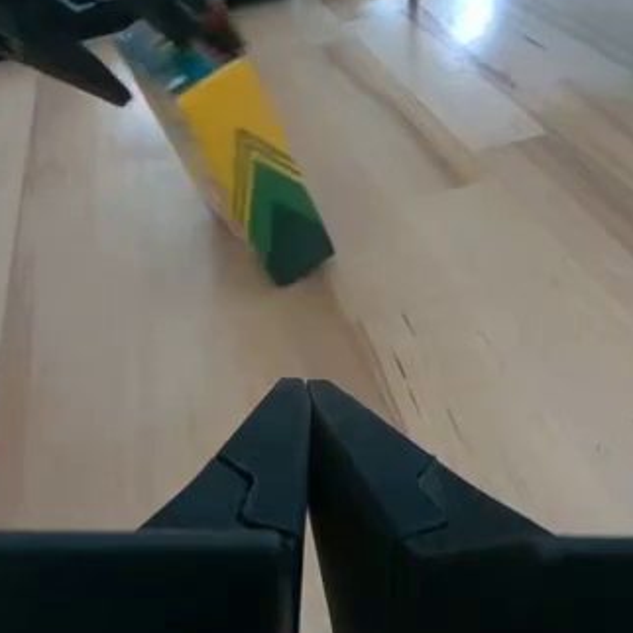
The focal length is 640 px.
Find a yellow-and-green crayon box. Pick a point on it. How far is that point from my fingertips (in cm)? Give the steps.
Where the fingertips would meet: pixel (315, 405), depth ~ 10.9 cm
Yellow-and-green crayon box: pixel (201, 85), depth ~ 20.5 cm
Ahead = object depth - fingertip depth = 20.5 - 10.9 = 9.6 cm
Right of the fingertips ~ -2.7 cm
Down from the fingertips ~ -8.6 cm
Total distance = sqrt(ahead**2 + right**2 + down**2) = sqrt(9.6**2 + (-2.7)**2 + (-8.6)**2) = 13.2 cm
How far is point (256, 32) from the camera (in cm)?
48.4
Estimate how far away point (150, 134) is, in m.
0.385
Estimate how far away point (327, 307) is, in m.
0.250
